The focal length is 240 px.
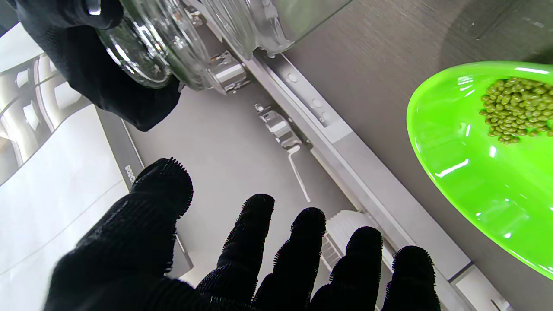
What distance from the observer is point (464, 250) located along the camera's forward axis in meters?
0.404

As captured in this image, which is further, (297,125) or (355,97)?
(297,125)

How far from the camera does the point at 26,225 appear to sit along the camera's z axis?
56.5 centimetres

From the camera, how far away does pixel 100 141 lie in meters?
0.575

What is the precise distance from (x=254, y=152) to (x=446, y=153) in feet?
1.193

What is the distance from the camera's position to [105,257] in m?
0.054

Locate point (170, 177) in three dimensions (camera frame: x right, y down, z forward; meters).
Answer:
(-0.032, 0.004, 0.076)

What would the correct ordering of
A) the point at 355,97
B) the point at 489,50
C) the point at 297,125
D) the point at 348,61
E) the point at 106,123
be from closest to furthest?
the point at 489,50 → the point at 348,61 → the point at 355,97 → the point at 297,125 → the point at 106,123

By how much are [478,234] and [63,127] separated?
0.908 meters

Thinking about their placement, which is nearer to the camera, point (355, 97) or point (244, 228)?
point (244, 228)

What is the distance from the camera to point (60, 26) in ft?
0.502

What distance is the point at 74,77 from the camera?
18.6 centimetres

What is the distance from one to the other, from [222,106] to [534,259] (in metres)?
0.557

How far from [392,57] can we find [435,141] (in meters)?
0.111

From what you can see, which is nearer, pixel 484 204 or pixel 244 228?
pixel 244 228

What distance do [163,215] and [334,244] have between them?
0.416m

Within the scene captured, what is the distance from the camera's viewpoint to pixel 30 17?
15.7cm

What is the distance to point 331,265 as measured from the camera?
0.422m

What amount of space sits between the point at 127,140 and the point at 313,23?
0.558 m

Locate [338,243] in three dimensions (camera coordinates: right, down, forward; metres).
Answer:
(0.125, 0.142, 0.430)

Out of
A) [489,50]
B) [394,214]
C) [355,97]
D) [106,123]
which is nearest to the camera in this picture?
[489,50]

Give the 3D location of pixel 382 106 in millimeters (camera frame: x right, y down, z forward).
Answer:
(166, -87, 348)

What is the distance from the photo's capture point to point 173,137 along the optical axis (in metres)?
0.558
